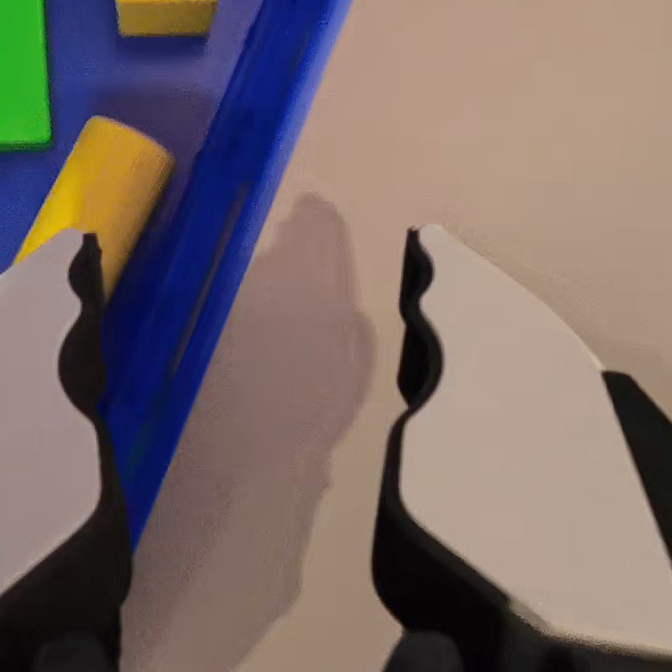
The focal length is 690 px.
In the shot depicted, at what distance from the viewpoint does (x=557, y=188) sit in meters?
0.27

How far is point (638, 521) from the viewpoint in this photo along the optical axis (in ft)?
0.26

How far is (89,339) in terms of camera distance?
0.324 feet

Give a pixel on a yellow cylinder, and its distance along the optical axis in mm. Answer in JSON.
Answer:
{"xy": [107, 188], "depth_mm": 192}

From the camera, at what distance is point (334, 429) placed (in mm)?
249

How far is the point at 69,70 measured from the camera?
21.1 cm

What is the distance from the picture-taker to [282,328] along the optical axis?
0.24 m

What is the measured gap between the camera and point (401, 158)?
24.8 cm

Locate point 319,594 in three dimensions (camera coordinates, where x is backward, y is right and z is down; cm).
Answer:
(-25.3, -0.9, 8.8)

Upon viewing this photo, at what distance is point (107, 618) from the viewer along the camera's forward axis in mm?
78

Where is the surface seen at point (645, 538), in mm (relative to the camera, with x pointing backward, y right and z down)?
(-77, 30, 20)
